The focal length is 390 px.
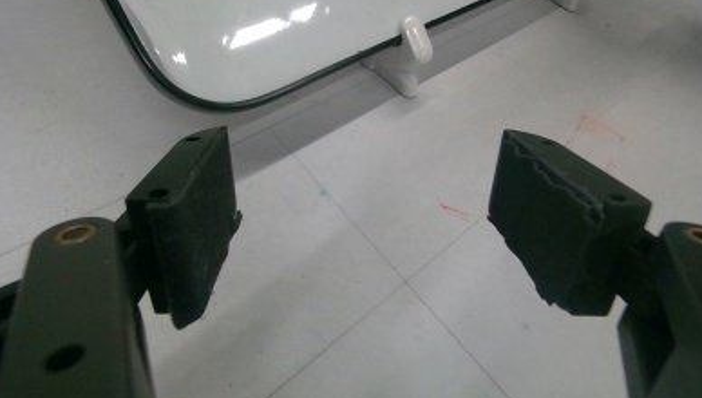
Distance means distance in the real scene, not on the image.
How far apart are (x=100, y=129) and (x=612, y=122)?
0.266m

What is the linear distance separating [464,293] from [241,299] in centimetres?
8.4

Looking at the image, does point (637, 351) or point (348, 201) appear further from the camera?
point (348, 201)

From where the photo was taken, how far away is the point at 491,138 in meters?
0.203

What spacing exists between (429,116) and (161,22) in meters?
0.129

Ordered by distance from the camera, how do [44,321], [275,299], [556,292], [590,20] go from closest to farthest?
1. [44,321]
2. [556,292]
3. [275,299]
4. [590,20]

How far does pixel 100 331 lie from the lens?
0.054 m

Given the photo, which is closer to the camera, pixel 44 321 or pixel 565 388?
pixel 44 321

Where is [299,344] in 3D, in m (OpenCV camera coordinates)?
(-0.018, 0.049, 0.133)

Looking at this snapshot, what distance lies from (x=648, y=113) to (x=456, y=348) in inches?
7.95

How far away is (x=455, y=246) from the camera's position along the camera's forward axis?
0.164 m

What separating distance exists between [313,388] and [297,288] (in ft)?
0.110

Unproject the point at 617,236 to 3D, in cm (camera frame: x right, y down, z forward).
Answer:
(5.2, 0.7, 7.7)

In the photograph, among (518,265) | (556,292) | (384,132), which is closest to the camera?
(556,292)

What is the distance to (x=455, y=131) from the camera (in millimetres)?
201

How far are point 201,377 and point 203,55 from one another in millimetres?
107

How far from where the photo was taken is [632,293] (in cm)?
7.6

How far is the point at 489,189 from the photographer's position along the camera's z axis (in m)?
0.185

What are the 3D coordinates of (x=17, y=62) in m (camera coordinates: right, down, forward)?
(-0.155, -0.063, 0.175)

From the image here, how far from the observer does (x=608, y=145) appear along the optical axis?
216mm

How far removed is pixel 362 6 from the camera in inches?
6.72

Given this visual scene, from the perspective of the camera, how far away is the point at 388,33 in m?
0.178

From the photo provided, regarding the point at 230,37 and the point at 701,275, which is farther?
the point at 230,37
